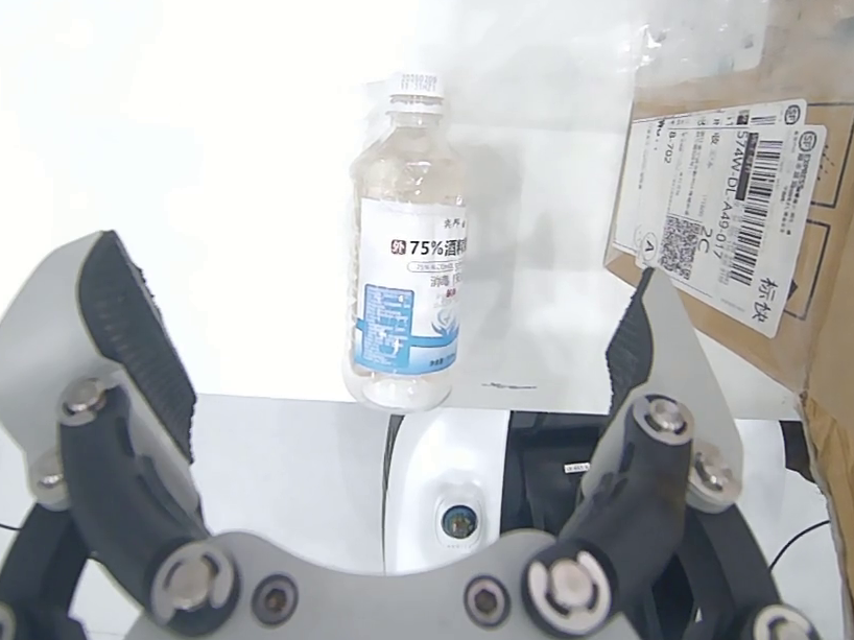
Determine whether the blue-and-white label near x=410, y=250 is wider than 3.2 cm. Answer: yes
